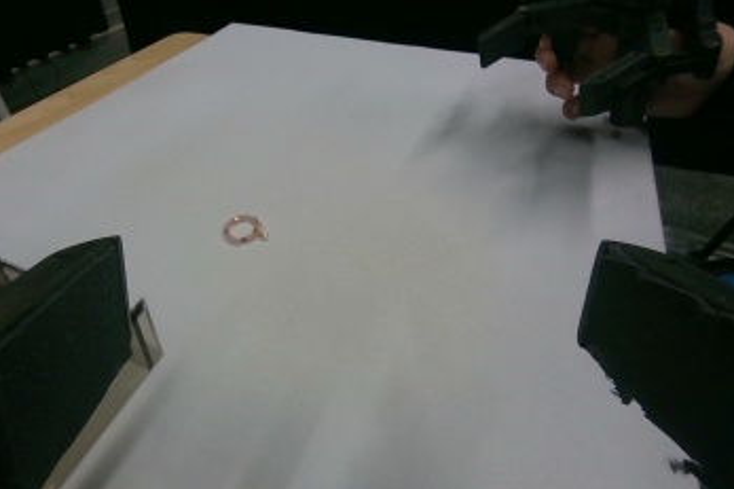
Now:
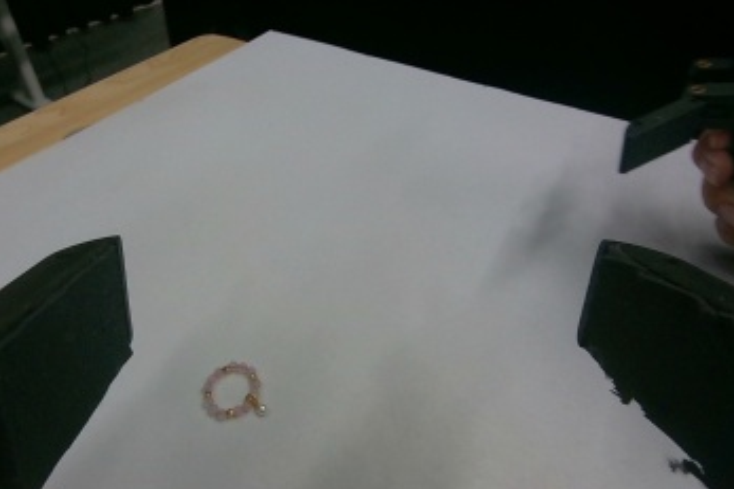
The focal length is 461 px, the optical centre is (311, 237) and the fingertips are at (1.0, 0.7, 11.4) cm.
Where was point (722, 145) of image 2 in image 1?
[547, 45]
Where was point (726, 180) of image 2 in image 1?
[555, 70]
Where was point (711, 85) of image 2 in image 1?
[531, 4]
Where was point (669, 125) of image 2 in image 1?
[504, 32]
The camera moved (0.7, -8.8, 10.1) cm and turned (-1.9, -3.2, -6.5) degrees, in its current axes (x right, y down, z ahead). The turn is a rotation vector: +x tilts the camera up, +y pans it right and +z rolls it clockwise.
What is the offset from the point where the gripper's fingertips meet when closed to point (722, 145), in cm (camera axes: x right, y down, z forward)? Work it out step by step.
Match in image 1: (547, 45)
Lens distortion: small
Corrected for the turn = (547, 45) rotated by (1.9, 3.2, 6.5) degrees = (606, 51)
Parallax in x = 606 − 722 = -116 px
Pixels from centre = 606 − 311 = 295 px
Depth = (focal length × move right − pixels from centre × move ahead) / parallax = (461 × 0.7 − 295 × 10.1) / (-116) = (322.7 − 2979.5) / (-116) = -2656.8 / (-116) = 22.9 cm
Right of the camera ≈ 20.7 cm
Down from the camera ≈ -4.7 cm
From the fingertips = (right, down, depth) − fingertips = (20.7, -4.7, 22.9) − (1.0, 0.7, 11.4) = (19.7, -5.4, 11.5) cm
If I closed now, would that point be between the fingertips? no
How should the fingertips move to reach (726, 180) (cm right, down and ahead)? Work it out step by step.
Match in image 1: (555, 70)
Lens distortion: small
Corrected for the turn = (555, 70) rotated by (1.9, 3.2, 6.5) degrees = (611, 78)
Parallax in x = 611 − 726 = -115 px
Pixels from centre = 611 − 311 = 300 px
Depth = (focal length × move right − pixels from centre × move ahead) / parallax = (461 × 0.7 − 300 × 10.1) / (-115) = (322.7 − 3030) / (-115) = -2707.3 / (-115) = 23.5 cm
Right of the camera ≈ 21.4 cm
Down from the camera ≈ -2.9 cm
From the fingertips = (right, down, depth) − fingertips = (21.4, -2.9, 23.5) − (1.0, 0.7, 11.4) = (20.4, -3.6, 12.1) cm
If I closed now, would that point be between the fingertips? no
